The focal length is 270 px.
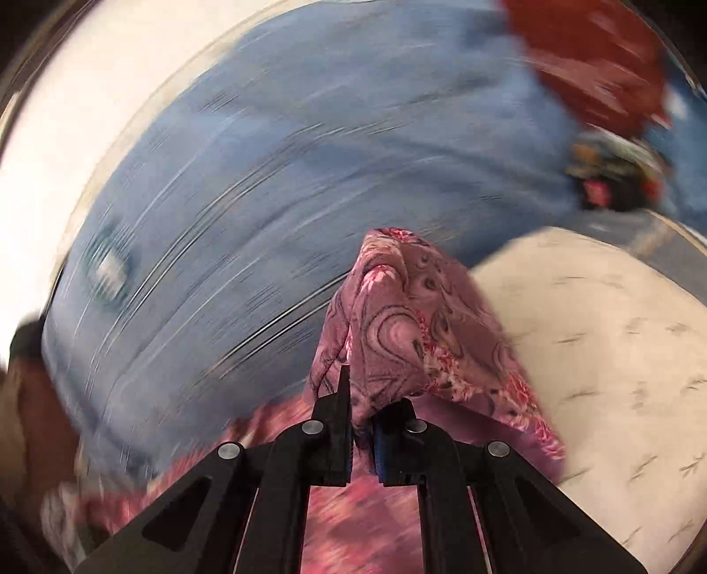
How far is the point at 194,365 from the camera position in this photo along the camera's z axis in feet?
1.06

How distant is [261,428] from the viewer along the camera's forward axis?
0.30m

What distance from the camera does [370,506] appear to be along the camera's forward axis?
17.3 centimetres

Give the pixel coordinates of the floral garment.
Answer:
[398,318]

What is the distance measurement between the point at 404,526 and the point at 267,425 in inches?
8.55

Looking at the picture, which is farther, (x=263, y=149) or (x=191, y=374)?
(x=191, y=374)

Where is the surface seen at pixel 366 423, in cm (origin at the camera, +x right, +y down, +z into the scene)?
(0.3, 3.9, 8.1)

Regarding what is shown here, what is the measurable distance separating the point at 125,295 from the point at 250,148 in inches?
10.88

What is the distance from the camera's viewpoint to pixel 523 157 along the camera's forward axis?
0.25m

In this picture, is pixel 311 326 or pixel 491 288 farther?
pixel 311 326

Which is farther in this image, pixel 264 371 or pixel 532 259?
pixel 264 371

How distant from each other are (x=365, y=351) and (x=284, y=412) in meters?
0.28

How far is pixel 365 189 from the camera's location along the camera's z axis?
0.27 meters

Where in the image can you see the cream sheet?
(597, 331)

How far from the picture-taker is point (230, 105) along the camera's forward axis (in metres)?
0.23

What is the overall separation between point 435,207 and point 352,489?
285 millimetres

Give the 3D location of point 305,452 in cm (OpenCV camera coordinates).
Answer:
(-1.4, 4.2, 6.6)

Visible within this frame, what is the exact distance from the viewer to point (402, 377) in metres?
0.08

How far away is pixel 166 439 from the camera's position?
14.31 inches
